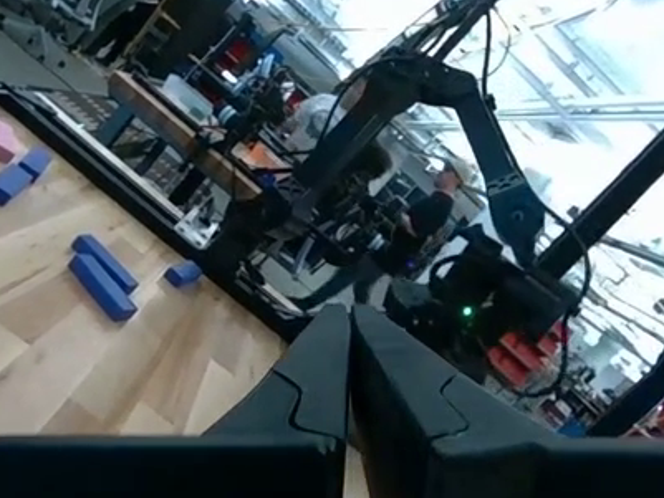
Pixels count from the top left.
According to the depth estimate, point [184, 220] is 805 millimetres from the camera.
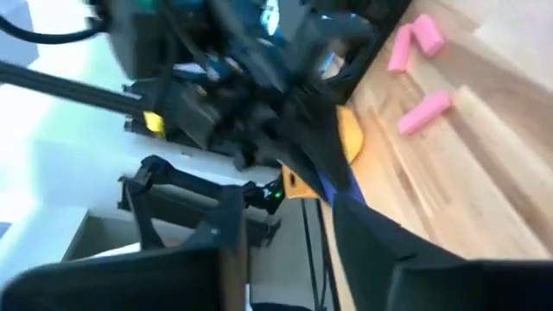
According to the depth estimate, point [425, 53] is 421 millimetres from the camera.
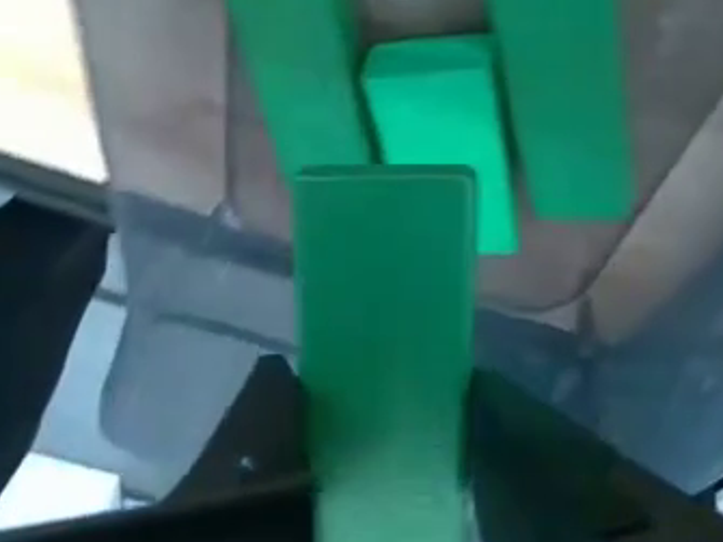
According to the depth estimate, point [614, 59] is 144 millimetres from the camera.
